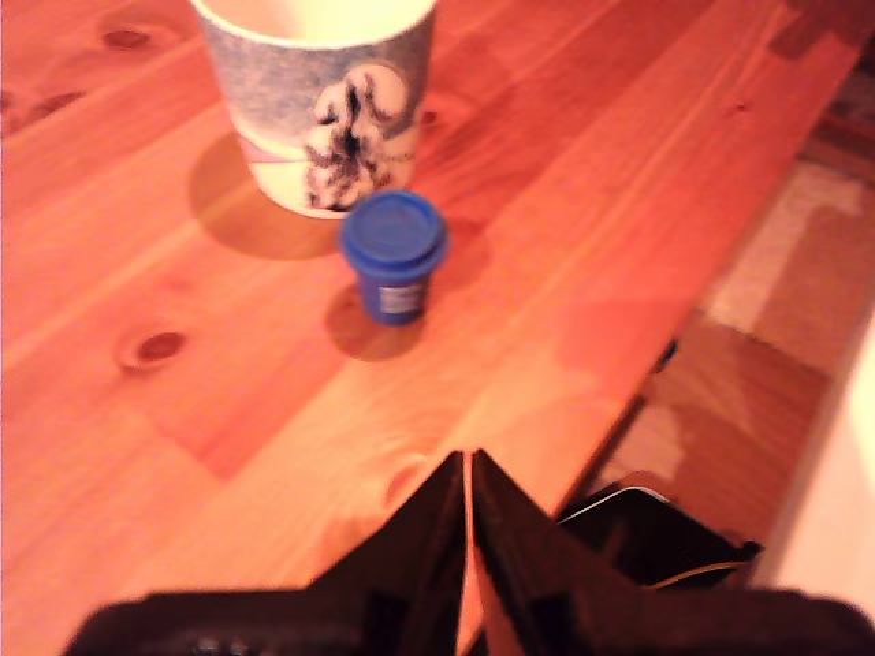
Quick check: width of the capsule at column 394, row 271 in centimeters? Around 3.3 cm
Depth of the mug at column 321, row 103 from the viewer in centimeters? Around 20.4 cm
